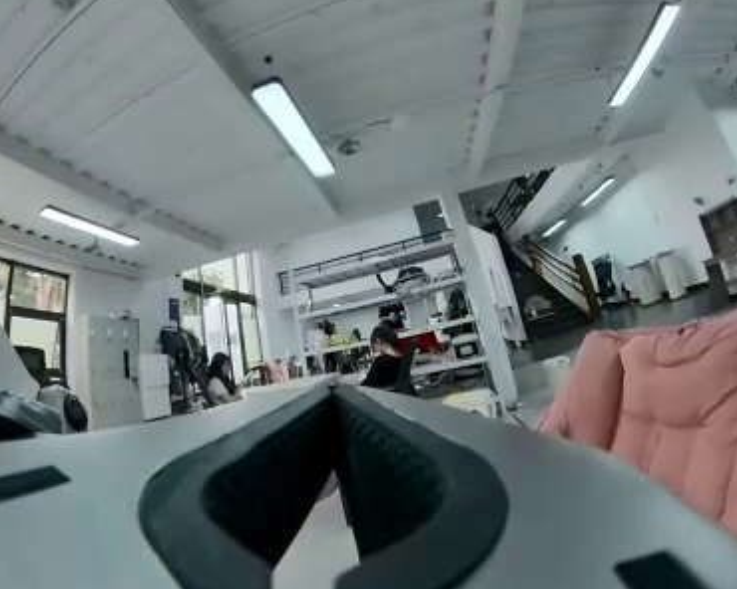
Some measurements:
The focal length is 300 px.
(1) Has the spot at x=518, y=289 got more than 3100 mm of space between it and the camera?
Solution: yes
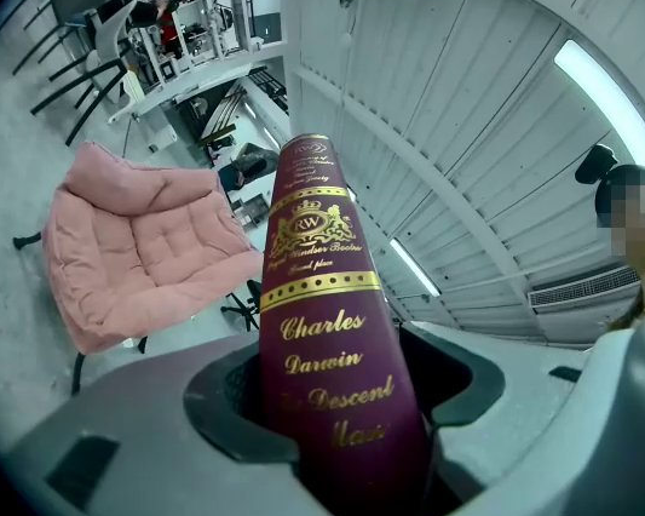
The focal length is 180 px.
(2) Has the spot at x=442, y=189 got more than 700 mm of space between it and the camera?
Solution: yes
